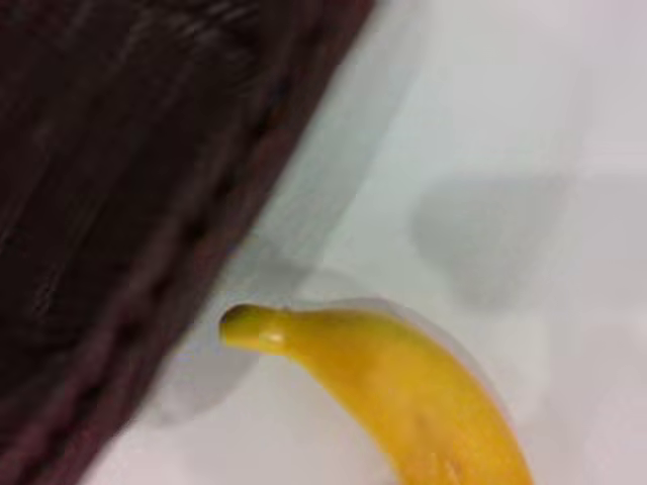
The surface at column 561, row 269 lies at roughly 24.4 centimeters from the camera.
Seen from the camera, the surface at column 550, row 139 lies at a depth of 25.6 centimeters.
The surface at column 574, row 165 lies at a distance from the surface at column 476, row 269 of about 6.1 centimeters.
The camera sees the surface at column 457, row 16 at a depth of 26.5 centimeters.
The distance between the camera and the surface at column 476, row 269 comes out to 24.3 centimeters.
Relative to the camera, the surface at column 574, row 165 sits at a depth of 25.4 centimeters.
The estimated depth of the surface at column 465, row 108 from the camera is 25.7 centimeters.
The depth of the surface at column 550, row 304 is 24.1 centimeters.
